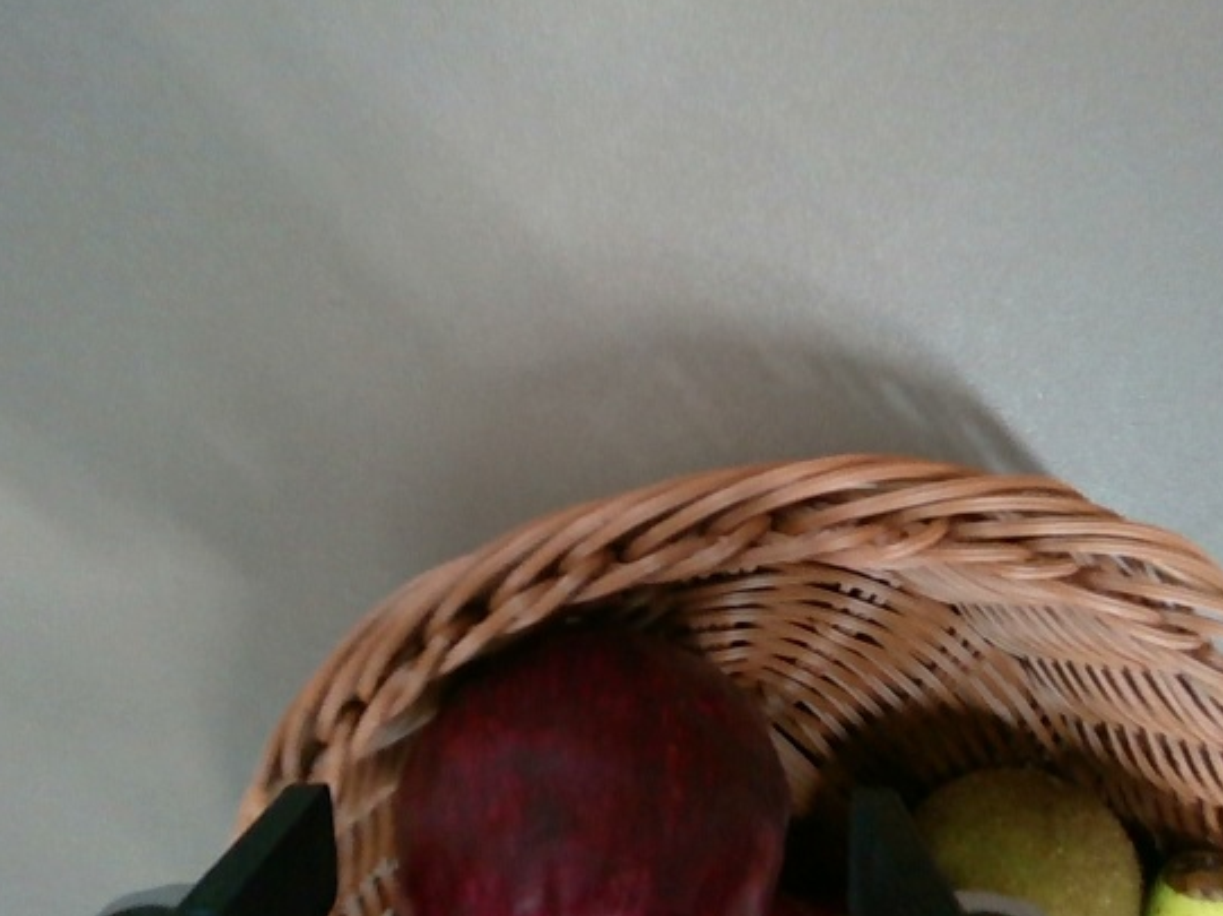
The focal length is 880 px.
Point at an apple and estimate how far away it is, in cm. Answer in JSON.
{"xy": [588, 826], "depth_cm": 13.1}
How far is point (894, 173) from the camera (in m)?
0.188
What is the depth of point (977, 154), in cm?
18.7
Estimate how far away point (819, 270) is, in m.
0.195
